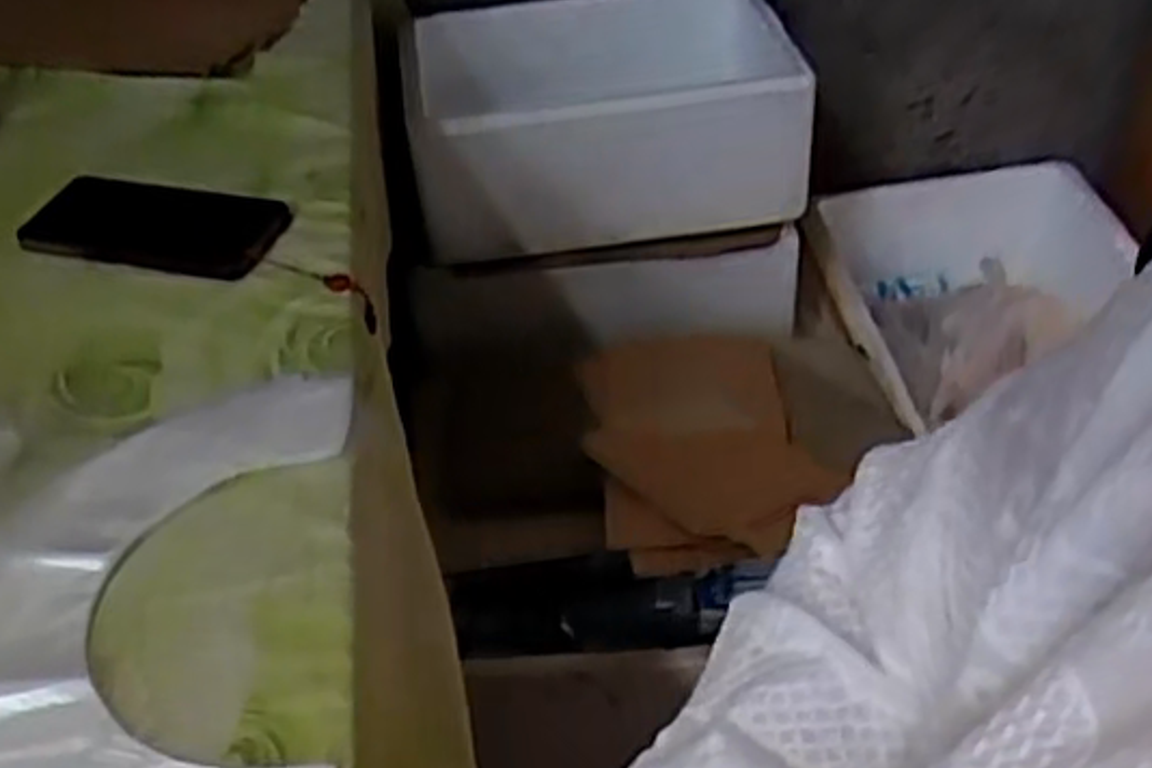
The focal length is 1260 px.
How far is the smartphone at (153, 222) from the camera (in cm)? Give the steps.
Opposite edges: (33, 213), (276, 243)
True span across the line of sight ≈ 15.9 cm
Span in pixels = √((276 - 33)² + (243 - 213)²) = 245 px
Depth = focal length × true span / span in pixels = 1260 × 15.9 / 245 = 81.8 cm
